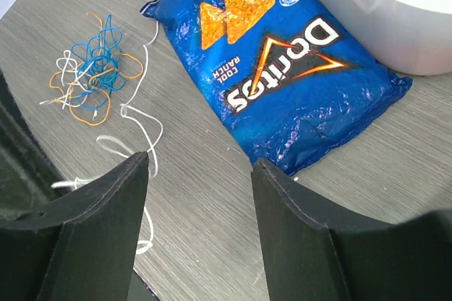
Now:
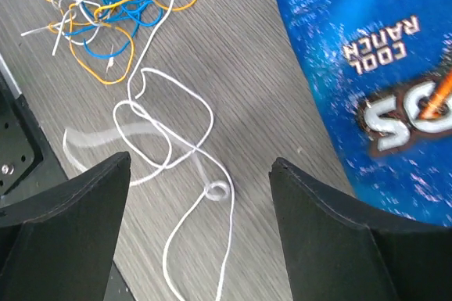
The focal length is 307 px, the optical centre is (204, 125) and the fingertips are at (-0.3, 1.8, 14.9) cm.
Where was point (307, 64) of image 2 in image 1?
[200, 85]
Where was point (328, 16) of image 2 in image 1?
[203, 62]
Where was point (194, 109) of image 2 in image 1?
[149, 126]
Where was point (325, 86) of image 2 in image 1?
[209, 92]
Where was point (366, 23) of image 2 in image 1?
[219, 62]
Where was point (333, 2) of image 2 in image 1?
[204, 57]
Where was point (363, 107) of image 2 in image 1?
[226, 96]
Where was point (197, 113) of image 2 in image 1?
[150, 127]
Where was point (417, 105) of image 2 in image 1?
[247, 90]
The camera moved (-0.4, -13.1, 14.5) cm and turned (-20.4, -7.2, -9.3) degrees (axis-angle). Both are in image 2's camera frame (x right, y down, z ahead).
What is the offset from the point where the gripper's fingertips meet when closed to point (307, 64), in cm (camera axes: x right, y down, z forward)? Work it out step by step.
Match in image 1: (200, 85)
Lens distortion: small
Corrected for the turn = (200, 85) rotated by (20.4, 7.2, 9.3) degrees = (258, -34)
Parallax in y = -34 - 64 = -98 px
Pixels from centre = -34 - 125 = -159 px
Depth = (focal length * move down - pixels from centre * move ahead) / parallax = (307 * (-13.1) - (-159) * 14.5) / (-98) = (-4021.7 - (-2305.5)) / (-98) = -1716.2 / (-98) = 17.5 cm
Right of the camera = (x - centre x) * depth / focal length = (307 - 204) * 17.5 / 307 = 5.9 cm
Down from the camera = (y - centre y) * depth / focal length = (64 - 125) * 17.5 / 307 = -3.5 cm
From the fingertips = (right, down, depth) - fingertips = (5.9, -3.5, 17.5) - (-0.3, 1.8, 14.9) = (6.2, -5.3, 2.6) cm
Between the fingers? no
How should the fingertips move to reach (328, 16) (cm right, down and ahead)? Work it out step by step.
Match in image 1: (203, 62)
Lens distortion: small
Corrected for the turn = (203, 62) rotated by (20.4, 7.2, 9.3) degrees = (267, -64)
Parallax in y = -64 - 16 = -80 px
Pixels from centre = -64 - 125 = -189 px
Depth = (focal length * move down - pixels from centre * move ahead) / parallax = (307 * (-13.1) - (-189) * 14.5) / (-80) = (-4021.7 - (-2740.5)) / (-80) = -1281.2 / (-80) = 16.0 cm
Right of the camera = (x - centre x) * depth / focal length = (328 - 204) * 16.0 / 307 = 6.5 cm
Down from the camera = (y - centre y) * depth / focal length = (16 - 125) * 16.0 / 307 = -5.7 cm
From the fingertips = (right, down, depth) - fingertips = (6.5, -5.7, 16.0) - (-0.3, 1.8, 14.9) = (6.8, -7.5, 1.1) cm
Between the fingers? no
